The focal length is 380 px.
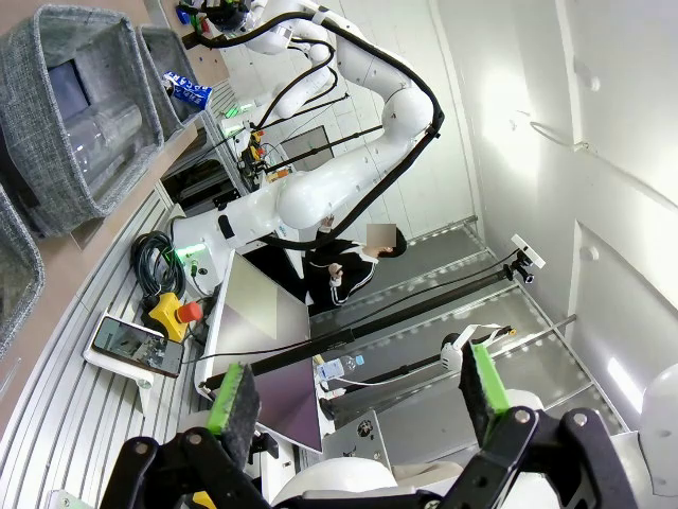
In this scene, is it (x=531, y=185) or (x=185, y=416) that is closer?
(x=185, y=416)

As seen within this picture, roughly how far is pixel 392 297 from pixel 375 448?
2728 millimetres

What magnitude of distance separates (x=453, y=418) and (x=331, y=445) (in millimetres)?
1875

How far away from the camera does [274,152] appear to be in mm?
2732

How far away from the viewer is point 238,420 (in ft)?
0.38

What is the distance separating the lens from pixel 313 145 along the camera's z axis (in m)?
2.70

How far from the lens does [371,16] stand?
2.75 meters

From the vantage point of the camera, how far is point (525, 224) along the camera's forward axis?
2915mm

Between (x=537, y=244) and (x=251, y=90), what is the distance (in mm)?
2705

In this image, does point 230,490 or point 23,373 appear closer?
point 230,490

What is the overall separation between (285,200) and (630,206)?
1.79 metres

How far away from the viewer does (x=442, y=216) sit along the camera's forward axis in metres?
3.95

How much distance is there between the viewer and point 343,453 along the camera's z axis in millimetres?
1029

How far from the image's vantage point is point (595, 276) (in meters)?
2.16

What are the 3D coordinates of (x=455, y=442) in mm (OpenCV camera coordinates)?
(838, 1324, 2476)

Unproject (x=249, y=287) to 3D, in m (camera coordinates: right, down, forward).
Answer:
(-0.264, 0.082, 1.101)

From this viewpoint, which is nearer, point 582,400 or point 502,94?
point 582,400
